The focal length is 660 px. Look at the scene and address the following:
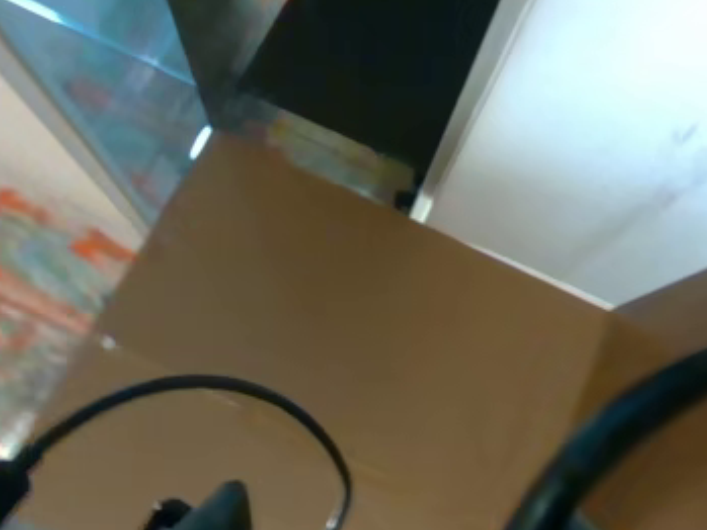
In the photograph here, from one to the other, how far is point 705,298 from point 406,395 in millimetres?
471

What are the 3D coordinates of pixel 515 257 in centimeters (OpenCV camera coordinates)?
(27.7, -1.2, 111.2)

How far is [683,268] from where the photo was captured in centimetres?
87.4

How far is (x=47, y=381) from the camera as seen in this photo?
8.470 feet

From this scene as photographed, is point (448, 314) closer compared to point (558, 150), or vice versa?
point (558, 150)

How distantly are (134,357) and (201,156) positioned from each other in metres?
0.37

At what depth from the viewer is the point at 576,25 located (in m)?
0.57

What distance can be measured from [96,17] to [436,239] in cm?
97.5

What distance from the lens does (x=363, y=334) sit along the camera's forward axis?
3.567 feet

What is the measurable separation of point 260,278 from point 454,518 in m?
0.50

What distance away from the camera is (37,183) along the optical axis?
255.4 centimetres

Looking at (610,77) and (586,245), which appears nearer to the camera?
(610,77)

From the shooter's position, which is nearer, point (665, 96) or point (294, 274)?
point (665, 96)

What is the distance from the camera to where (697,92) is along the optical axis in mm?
572

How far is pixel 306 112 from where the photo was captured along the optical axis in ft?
3.98

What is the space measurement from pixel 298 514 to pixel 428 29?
79.6 centimetres

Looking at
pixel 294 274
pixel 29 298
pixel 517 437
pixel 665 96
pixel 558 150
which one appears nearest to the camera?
pixel 665 96

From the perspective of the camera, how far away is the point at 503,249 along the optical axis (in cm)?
110.7

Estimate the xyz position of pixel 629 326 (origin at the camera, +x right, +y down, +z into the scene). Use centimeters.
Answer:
(43.1, 9.7, 100.4)

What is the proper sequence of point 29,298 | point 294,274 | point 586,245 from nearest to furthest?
point 586,245, point 294,274, point 29,298

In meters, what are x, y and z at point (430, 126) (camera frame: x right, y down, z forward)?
(0.131, -0.233, 1.111)

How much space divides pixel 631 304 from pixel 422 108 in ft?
1.55

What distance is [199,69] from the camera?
1140 mm
